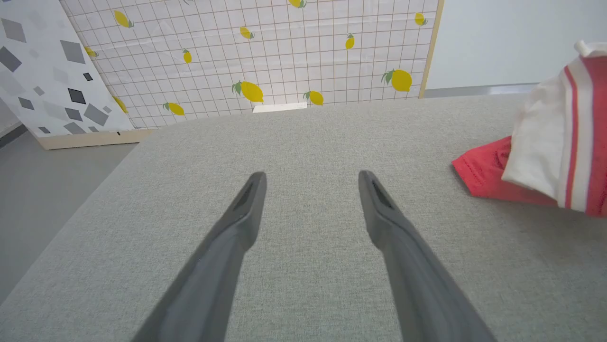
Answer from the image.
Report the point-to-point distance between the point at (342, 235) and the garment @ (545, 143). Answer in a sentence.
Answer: I'd say 20.2 cm.
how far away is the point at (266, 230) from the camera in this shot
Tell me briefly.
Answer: Around 23.1 cm.
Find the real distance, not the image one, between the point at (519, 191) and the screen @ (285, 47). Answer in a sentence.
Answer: It comes to 81.2 cm.
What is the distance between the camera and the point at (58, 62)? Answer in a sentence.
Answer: I'd estimate 85.9 cm.
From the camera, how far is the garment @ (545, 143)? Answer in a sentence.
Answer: Its depth is about 19.9 cm.
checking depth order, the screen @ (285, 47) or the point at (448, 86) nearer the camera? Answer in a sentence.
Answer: The nearer one is the screen @ (285, 47).
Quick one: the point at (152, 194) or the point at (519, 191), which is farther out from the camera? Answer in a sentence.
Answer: It's the point at (152, 194).
